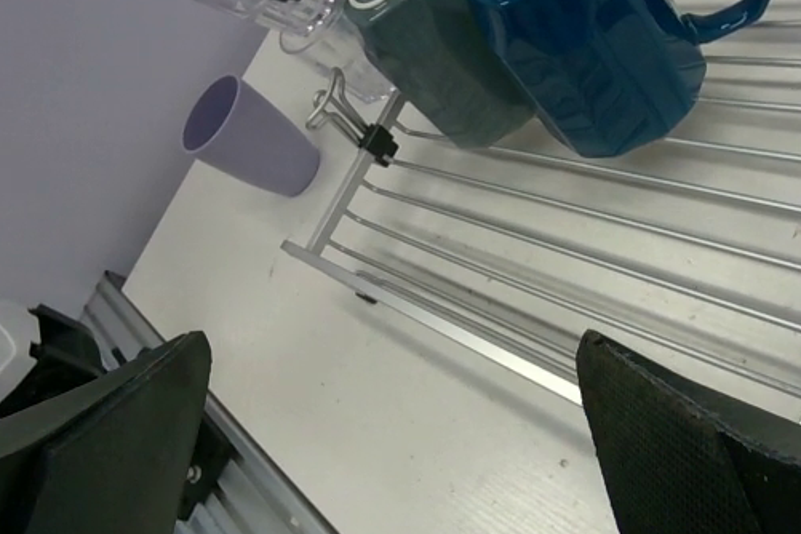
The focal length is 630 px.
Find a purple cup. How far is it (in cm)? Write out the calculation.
Pixel: (239, 133)
Edge pixels: (195, 104), (313, 175)
Apparent size = sqrt((313 - 195)**2 + (175 - 104)**2) = 138 px
Actual size ~ 12.1 cm
Depth = focal length * actual size / apparent size = 630 * 12.1 / 138 = 55.2 cm
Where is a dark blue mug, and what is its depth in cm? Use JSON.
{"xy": [571, 5], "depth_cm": 25.0}
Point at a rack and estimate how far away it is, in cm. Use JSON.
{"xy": [707, 248], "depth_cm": 32.1}
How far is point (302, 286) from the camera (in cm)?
52.3
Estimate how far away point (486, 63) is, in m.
0.335
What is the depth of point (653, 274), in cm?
33.4
